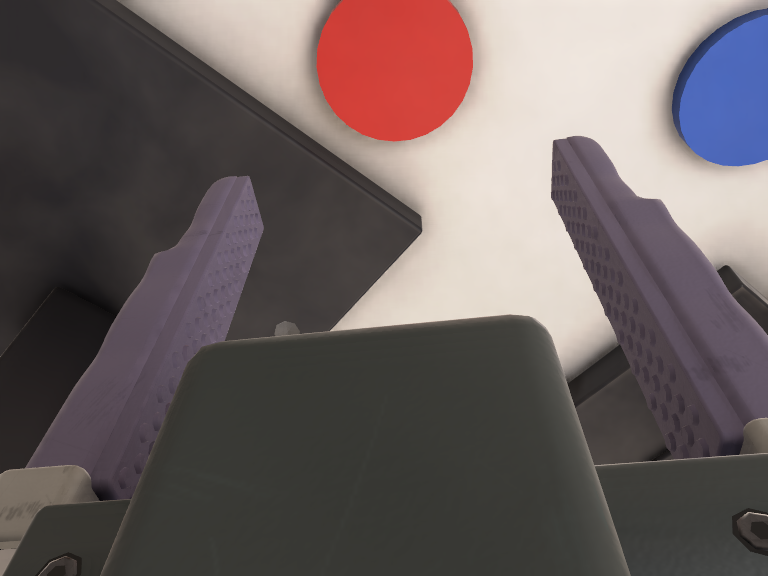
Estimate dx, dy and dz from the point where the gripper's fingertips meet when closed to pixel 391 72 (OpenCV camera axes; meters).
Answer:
(-0.002, -0.055, 0.068)

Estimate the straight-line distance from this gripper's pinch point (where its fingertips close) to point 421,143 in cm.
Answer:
9.9

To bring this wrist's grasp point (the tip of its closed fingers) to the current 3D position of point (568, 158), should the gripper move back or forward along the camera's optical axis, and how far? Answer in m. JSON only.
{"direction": "back", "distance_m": 0.019}

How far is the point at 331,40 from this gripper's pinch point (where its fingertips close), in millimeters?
93

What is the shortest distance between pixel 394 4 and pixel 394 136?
0.05 meters

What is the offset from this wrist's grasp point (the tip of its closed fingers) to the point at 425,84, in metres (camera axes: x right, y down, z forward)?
(0.011, -0.051, 0.070)

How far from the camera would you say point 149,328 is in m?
0.11

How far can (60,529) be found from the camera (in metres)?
0.07

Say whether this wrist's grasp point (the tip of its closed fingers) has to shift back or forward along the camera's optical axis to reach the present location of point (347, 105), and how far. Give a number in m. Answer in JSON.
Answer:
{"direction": "forward", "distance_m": 0.075}

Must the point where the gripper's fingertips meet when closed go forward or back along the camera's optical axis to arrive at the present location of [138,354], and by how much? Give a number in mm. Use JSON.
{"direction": "back", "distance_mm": 62}

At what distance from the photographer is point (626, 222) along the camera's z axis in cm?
11.9

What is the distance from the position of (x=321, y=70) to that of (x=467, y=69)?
2.21 inches

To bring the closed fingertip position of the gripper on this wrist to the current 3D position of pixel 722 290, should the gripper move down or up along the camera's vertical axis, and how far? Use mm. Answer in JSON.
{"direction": "down", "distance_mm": 28}

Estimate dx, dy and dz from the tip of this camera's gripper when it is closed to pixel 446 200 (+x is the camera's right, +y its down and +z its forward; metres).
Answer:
(0.023, -0.012, 0.108)

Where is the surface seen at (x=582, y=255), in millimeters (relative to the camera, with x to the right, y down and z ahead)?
(45, -7, 138)

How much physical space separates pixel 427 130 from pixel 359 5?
2.12 inches

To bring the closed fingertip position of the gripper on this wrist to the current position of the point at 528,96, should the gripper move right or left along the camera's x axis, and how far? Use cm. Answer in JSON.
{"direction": "right", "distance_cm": 5.4}

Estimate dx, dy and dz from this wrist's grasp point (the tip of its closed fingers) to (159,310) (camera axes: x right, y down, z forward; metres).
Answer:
(-0.047, 0.032, -0.052)

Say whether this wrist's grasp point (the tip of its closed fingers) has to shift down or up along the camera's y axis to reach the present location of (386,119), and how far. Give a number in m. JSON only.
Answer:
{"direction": "up", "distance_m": 0.040}

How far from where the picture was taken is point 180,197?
10.18 inches
